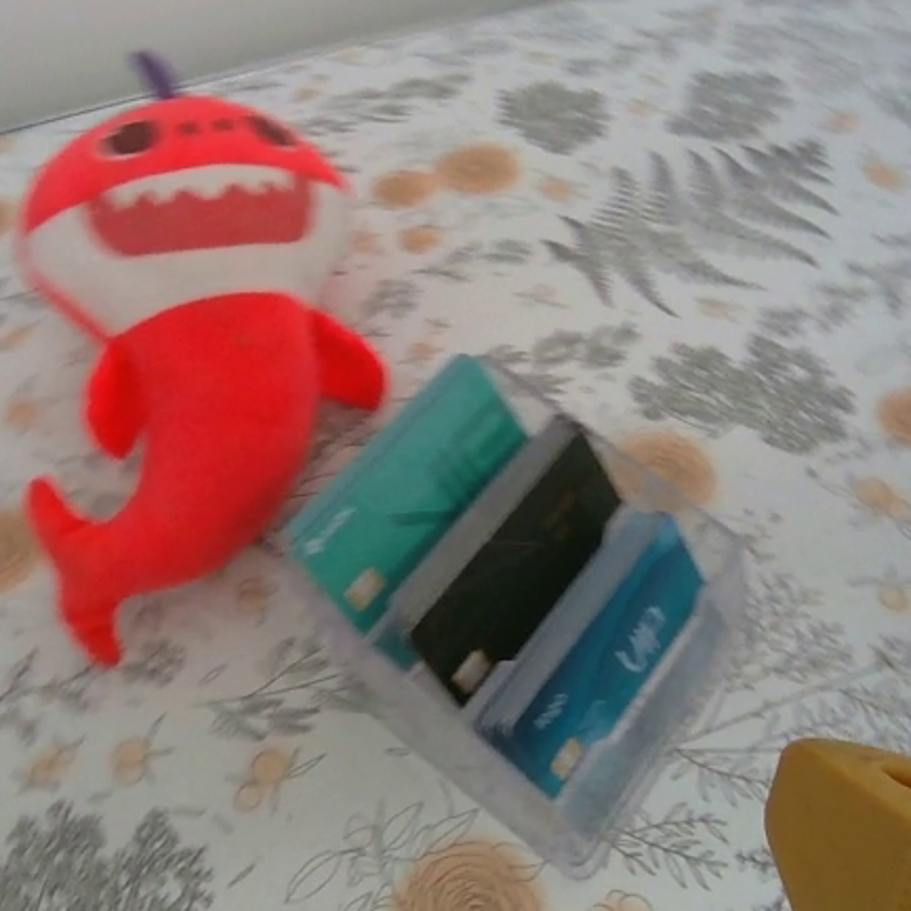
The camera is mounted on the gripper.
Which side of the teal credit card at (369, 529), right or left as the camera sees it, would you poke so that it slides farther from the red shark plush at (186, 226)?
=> left
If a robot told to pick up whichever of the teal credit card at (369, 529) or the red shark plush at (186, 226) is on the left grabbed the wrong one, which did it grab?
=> the teal credit card
